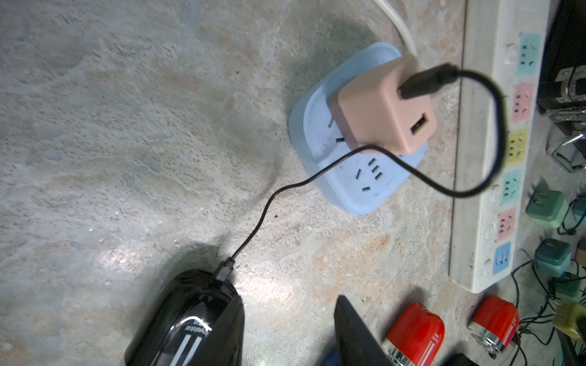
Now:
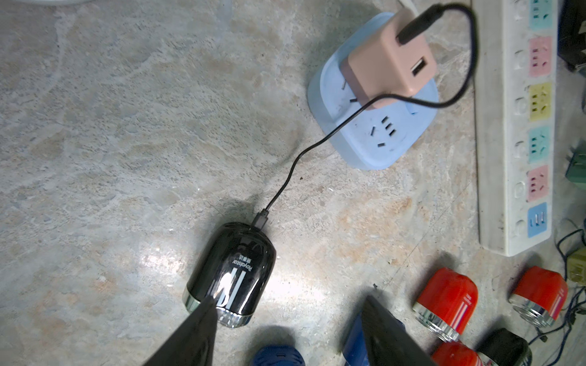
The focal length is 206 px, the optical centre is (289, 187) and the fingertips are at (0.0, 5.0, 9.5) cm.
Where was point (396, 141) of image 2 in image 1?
[382, 185]
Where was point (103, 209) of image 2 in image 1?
[8, 258]
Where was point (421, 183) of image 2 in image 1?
[401, 219]
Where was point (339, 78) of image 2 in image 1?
[326, 114]
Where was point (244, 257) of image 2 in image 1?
[200, 321]
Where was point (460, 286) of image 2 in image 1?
[429, 325]
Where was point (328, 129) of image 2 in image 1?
[310, 167]
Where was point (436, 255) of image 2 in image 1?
[408, 290]
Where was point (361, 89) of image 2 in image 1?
[350, 133]
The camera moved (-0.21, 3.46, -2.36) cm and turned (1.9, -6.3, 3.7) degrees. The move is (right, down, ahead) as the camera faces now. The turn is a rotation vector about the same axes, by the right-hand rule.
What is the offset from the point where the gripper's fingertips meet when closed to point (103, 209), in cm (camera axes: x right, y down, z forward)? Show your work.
Match in image 1: (8, 258)
Lens distortion: small
With the camera's turn undone = (8, 258) rotated by (-1.9, 6.3, -3.7) degrees = (66, 272)
Parallax in y = 272 − 209 = 63 px
Pixels from centre = 272 − 187 = 85 px
Depth = (focal length × move down − pixels from centre × move ahead) / parallax = (206 × 3.46 − 85 × (-2.36)) / 63 = (712.76 − (-200.6)) / 63 = 913.36 / 63 = 14.5 cm
Right of the camera = (x − centre x) × depth / focal length = (103 − 289) × 14.5 / 206 = -13.1 cm
Down from the camera = (y − centre y) × depth / focal length = (209 − 187) × 14.5 / 206 = 1.5 cm
From the fingertips = (right, down, depth) − fingertips = (-13.1, 1.5, 14.5) − (0.0, 5.0, 9.5) = (-13.1, -3.5, 5.0) cm
Would the fingertips close on that exact spot? no
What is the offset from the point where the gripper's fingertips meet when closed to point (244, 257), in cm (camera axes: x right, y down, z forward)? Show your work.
Match in image 1: (200, 321)
Lens distortion: small
With the camera's turn undone = (200, 321) rotated by (-1.9, 6.3, -3.7) degrees = (233, 330)
Parallax in y = 330 − 257 = 73 px
Pixels from centre = 330 − 187 = 143 px
Depth = (focal length × move down − pixels from centre × move ahead) / parallax = (206 × 3.46 − 143 × (-2.36)) / 73 = (712.76 − (-337.48)) / 73 = 1050.24 / 73 = 14.4 cm
Right of the camera ≈ -3.1 cm
Down from the camera ≈ 4.6 cm
From the fingertips = (right, down, depth) − fingertips = (-3.1, 4.6, 14.4) − (0.0, 5.0, 9.5) = (-3.1, -0.4, 4.9) cm
Would the fingertips close on that exact spot? no
